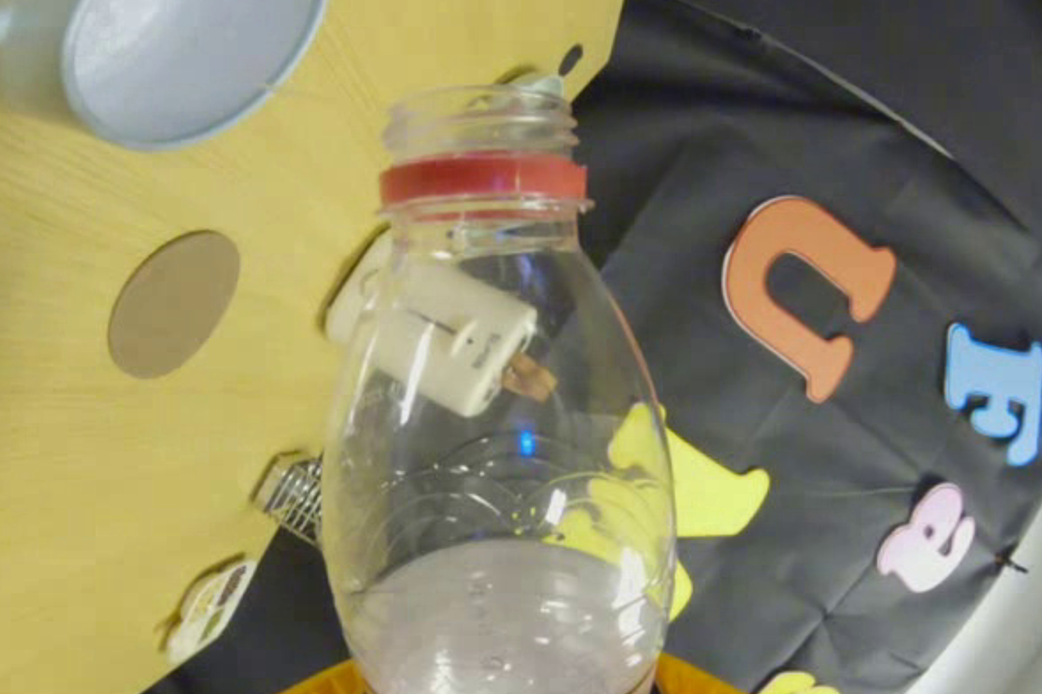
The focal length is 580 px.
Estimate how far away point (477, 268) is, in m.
0.086
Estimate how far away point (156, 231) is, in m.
0.263
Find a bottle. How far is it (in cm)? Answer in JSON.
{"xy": [497, 473], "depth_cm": 8.6}
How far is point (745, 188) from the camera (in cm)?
84.0
